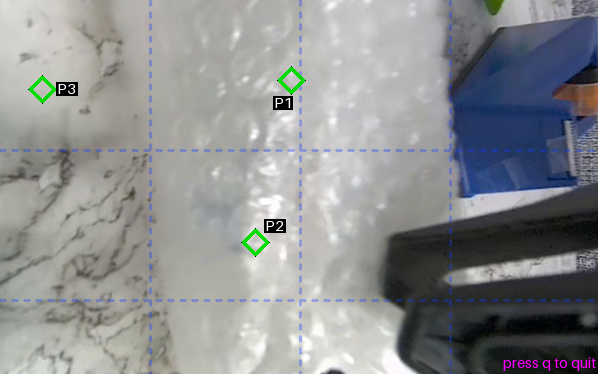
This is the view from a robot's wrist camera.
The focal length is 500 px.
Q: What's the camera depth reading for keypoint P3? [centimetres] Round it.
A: Measured from the camera, keypoint P3 is 11 cm away.
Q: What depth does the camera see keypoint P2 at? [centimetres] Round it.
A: Keypoint P2 sits 11 cm from the camera.
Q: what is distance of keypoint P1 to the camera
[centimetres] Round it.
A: From the lens, keypoint P1 is about 10 cm away.
